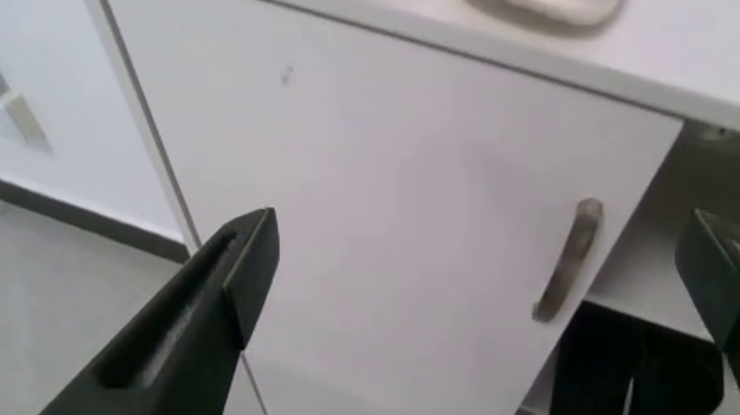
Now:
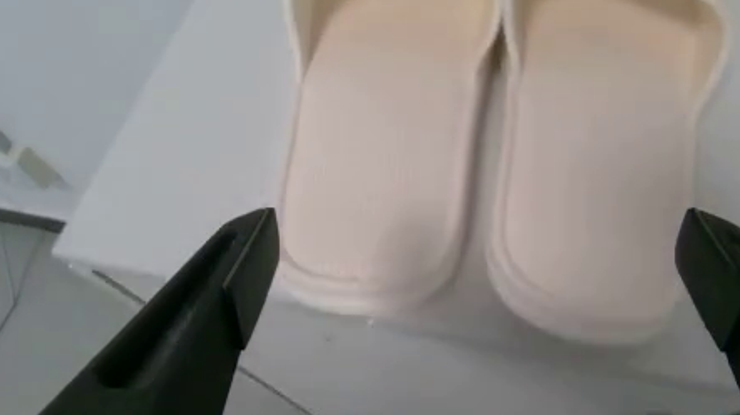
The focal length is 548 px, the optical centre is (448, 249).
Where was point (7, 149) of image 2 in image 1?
[1, 92]
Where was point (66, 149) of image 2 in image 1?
[60, 100]
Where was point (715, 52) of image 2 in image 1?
out of view
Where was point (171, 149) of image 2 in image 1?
out of view
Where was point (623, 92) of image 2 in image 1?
out of view
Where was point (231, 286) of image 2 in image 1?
on the gripper
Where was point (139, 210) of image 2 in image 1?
out of view
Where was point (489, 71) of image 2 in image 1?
out of view
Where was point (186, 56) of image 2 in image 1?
out of view
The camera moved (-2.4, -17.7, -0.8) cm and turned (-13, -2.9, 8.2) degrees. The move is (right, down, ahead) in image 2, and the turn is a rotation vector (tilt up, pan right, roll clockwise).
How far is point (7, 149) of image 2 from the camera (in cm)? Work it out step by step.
Same point in image 1: (1, 92)
Lens distortion: too large to triangulate
Depth: about 81.4 cm
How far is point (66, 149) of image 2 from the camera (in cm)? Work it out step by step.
Same point in image 1: (60, 100)
Lens distortion: small
Corrected for the turn = (60, 100) rotated by (13, 2.9, -8.2) degrees = (45, 24)
Parallax in y = 24 - 149 = -125 px
Pixels from centre = 24 - 249 = -225 px
Depth = (focal length * move down - pixels from centre * move ahead) / parallax = (548 * (-17.7) - (-225) * (-0.8)) / (-125) = (-9699.6 - 180) / (-125) = -9879.6 / (-125) = 79.0 cm
